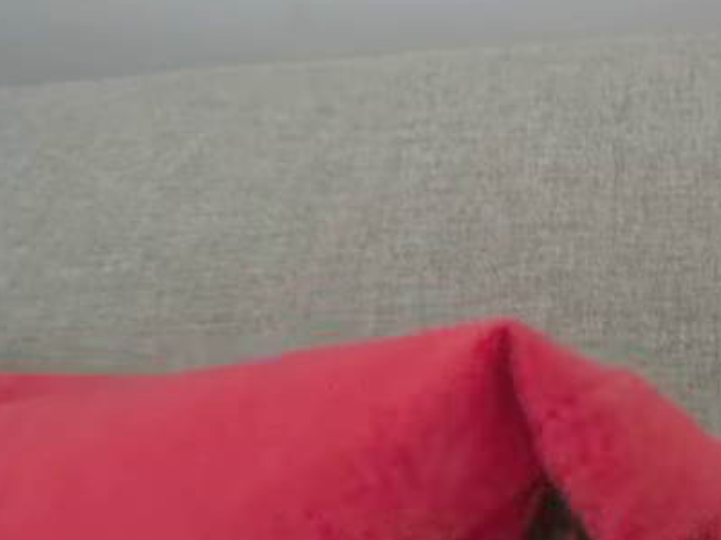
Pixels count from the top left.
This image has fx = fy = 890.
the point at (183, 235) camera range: 235 mm
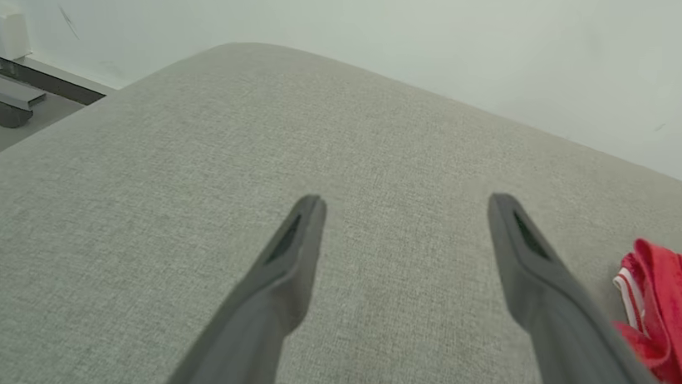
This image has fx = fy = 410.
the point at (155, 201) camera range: 250 mm
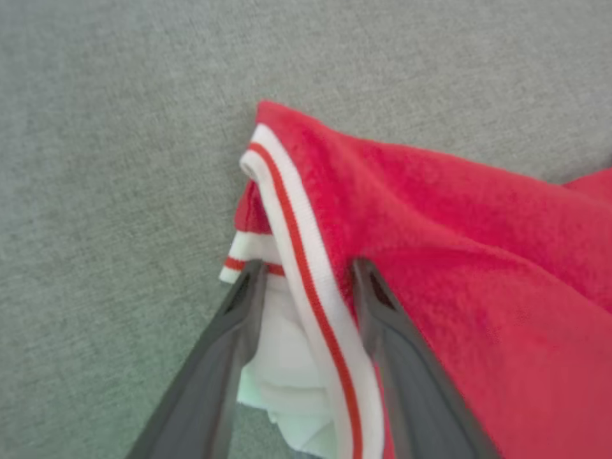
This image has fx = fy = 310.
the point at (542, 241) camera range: 112 mm
